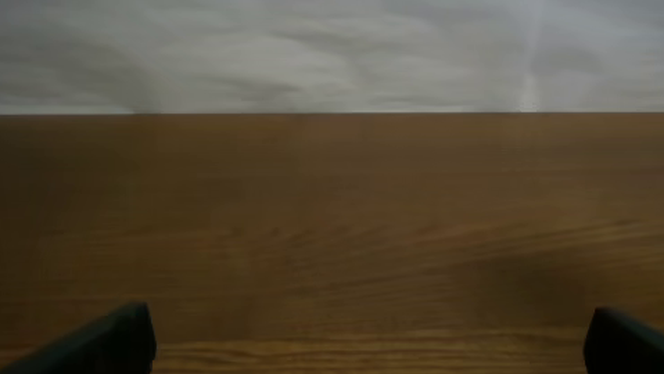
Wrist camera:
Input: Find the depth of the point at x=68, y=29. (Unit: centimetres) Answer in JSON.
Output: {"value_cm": 59.6}
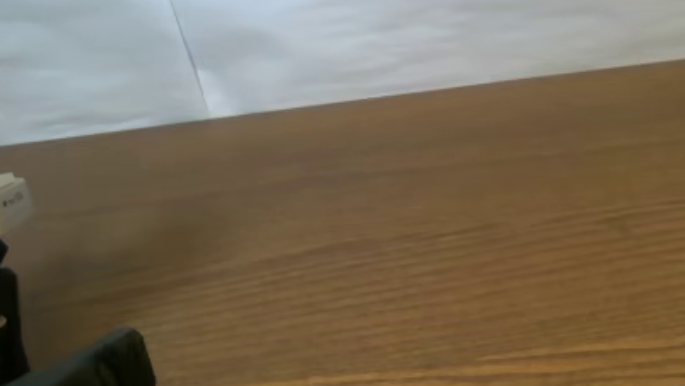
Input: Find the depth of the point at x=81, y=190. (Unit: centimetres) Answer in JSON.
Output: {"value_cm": 57.1}
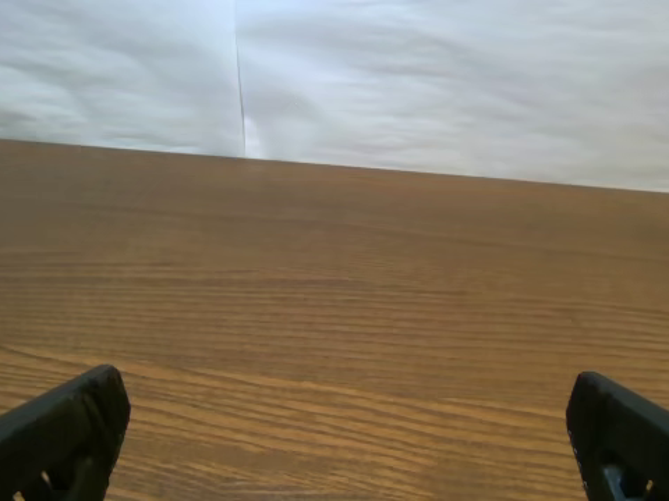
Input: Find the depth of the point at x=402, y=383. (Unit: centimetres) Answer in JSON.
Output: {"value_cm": 31.5}
